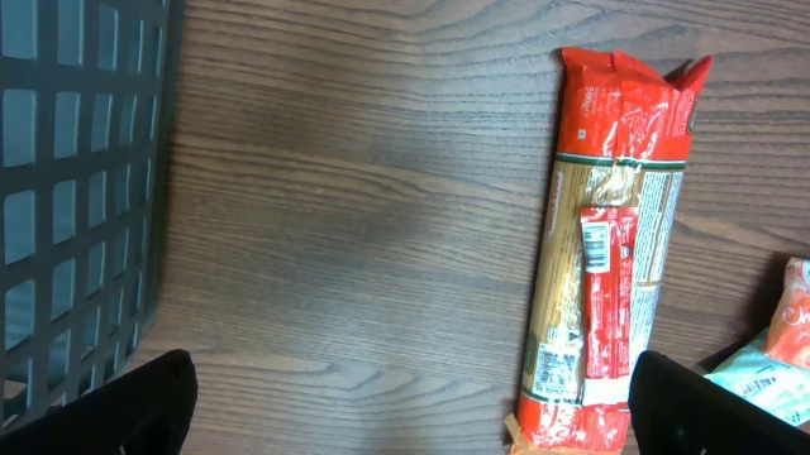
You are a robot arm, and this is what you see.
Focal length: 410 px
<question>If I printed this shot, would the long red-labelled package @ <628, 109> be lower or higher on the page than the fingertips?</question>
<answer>higher</answer>
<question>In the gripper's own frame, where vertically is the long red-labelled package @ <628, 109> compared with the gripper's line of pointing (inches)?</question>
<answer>1.1 in up</answer>
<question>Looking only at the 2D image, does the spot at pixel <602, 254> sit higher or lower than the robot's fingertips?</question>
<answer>higher</answer>
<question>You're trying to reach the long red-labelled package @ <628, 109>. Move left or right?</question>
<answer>right</answer>
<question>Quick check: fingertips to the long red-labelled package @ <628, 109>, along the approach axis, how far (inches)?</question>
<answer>7.2 in</answer>
